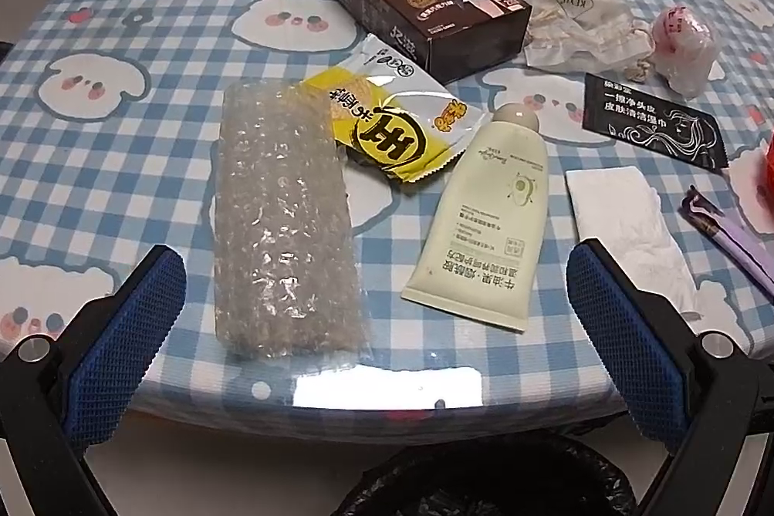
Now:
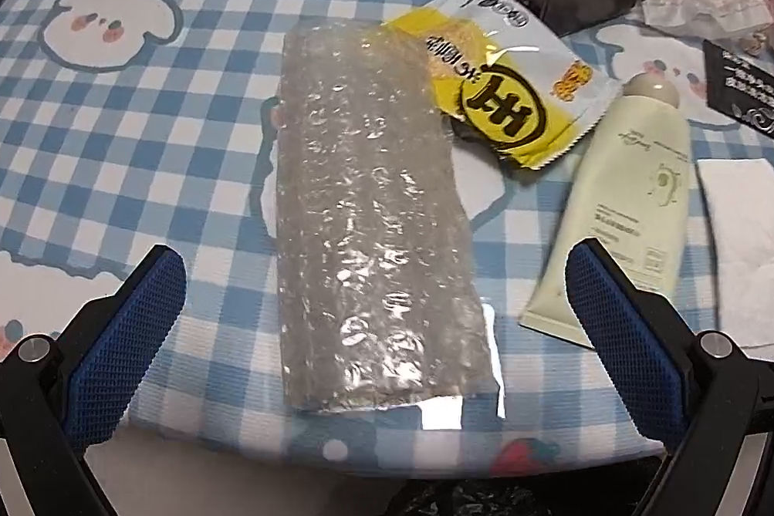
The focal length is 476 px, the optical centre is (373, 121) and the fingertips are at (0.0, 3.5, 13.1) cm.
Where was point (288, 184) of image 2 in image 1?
[222, 193]
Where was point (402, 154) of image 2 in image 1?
[301, 171]
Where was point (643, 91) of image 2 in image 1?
[505, 118]
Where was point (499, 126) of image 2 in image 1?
[385, 152]
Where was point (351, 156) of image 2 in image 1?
[265, 172]
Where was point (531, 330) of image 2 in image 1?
[412, 302]
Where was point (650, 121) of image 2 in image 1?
[506, 140]
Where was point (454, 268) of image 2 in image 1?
[339, 255]
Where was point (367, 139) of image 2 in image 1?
[276, 159]
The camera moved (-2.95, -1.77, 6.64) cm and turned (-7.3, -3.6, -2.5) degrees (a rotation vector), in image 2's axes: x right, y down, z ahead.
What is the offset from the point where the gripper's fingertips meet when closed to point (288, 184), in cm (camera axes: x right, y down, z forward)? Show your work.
Match in image 1: (222, 193)
Lens distortion: small
Without the rotation = (222, 193) rotated by (7.3, 3.6, 2.5) degrees = (254, 125)
Parallax in y = 125 − 184 = -59 px
Pixels from centre = 125 − 121 = 4 px
Depth = (focal length × move down − pixels from centre × move ahead) / parallax = (476 × (-1.77) − 4 × 6.64) / (-59) = (-842.52 − 26.56) / (-59) = -869.08 / (-59) = 14.7 cm
Right of the camera = (x − centre x) × depth / focal length = (288 − 373) × 14.7 / 476 = -2.6 cm
Down from the camera = (y − centre y) × depth / focal length = (184 − 121) × 14.7 / 476 = 1.9 cm
From the fingertips = (right, down, depth) − fingertips = (-2.6, 1.9, 14.7) − (0.0, 3.5, 13.1) = (-2.6, -1.6, 1.6) cm
Is that point where the fingertips would close? no
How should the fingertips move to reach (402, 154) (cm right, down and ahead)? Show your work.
Match in image 1: (301, 171)
Lens distortion: small
Without the rotation = (301, 171) rotated by (7.3, 3.6, 2.5) degrees = (331, 108)
Parallax in x = 331 − 402 = -71 px
Pixels from centre = 331 − 373 = -42 px
Depth = (focal length × move right − pixels from centre × move ahead) / parallax = (476 × (-2.95) − (-42) × 6.64) / (-71) = (-1404.2 − (-278.88)) / (-71) = -1125.32 / (-71) = 15.8 cm
Right of the camera = (x − centre x) × depth / focal length = (402 − 373) × 15.8 / 476 = 1.0 cm
Down from the camera = (y − centre y) × depth / focal length = (154 − 121) × 15.8 / 476 = 1.1 cm
From the fingertips = (right, down, depth) − fingertips = (1.0, 1.1, 15.8) − (0.0, 3.5, 13.1) = (1.0, -2.4, 2.7) cm
Is that point where the fingertips would close? no
